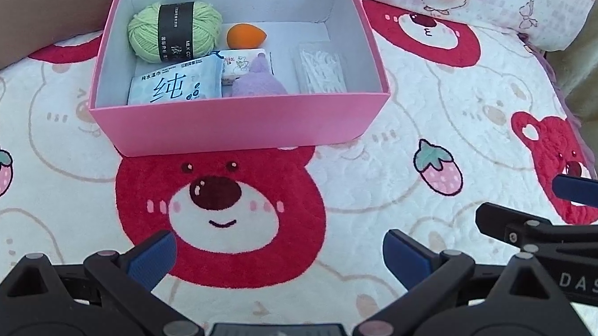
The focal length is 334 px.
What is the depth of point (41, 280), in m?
0.07
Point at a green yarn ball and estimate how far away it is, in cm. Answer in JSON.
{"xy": [173, 30], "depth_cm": 36.5}
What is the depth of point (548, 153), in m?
0.41
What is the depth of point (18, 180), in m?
0.33
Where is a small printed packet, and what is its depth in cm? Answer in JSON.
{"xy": [240, 61], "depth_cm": 40.3}
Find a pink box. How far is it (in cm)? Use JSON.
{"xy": [238, 124], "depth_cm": 32.0}
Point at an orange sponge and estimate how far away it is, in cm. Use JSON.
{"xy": [245, 37], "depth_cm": 40.9}
